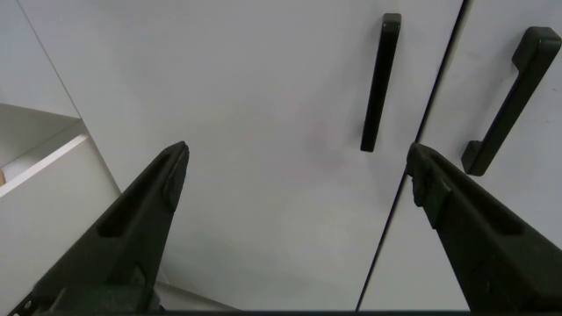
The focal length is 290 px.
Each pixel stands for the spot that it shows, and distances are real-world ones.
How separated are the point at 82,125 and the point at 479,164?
44.6 centimetres

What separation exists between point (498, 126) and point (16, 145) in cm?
63.3

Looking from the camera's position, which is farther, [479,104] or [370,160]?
[370,160]

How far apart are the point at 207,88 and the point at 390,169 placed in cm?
18.9

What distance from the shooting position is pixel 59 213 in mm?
390

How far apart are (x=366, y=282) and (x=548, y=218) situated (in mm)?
219

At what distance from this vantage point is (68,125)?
1.276ft

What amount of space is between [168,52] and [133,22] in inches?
1.52

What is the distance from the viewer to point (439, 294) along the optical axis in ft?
1.13

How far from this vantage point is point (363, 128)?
0.766 ft

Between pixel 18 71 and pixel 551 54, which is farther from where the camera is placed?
pixel 18 71

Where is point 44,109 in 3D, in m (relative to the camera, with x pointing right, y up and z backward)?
(-0.310, 0.065, -0.382)

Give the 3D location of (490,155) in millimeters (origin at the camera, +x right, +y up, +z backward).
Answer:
(149, 1, -198)

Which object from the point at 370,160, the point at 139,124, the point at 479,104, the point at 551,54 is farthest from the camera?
the point at 139,124

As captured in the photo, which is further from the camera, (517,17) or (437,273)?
(437,273)

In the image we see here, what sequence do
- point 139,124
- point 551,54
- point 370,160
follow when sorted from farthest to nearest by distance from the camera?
point 139,124
point 370,160
point 551,54

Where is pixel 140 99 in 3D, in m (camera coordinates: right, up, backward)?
(-0.151, 0.064, -0.318)

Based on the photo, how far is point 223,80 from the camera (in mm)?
267

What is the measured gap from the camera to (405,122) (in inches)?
9.09

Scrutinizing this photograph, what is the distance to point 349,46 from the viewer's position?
21.2 cm

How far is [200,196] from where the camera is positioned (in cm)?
39.4

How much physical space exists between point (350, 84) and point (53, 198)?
1.304 feet

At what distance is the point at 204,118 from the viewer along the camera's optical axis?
303 millimetres
